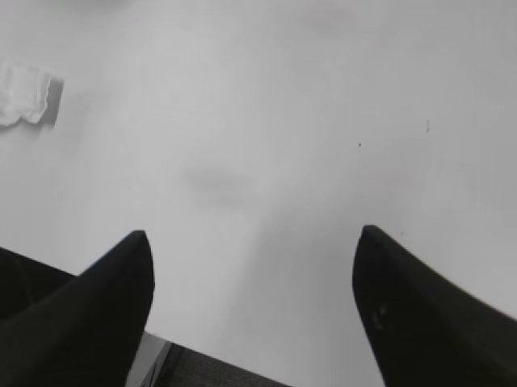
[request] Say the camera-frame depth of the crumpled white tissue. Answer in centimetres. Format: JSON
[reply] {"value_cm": 28.4}
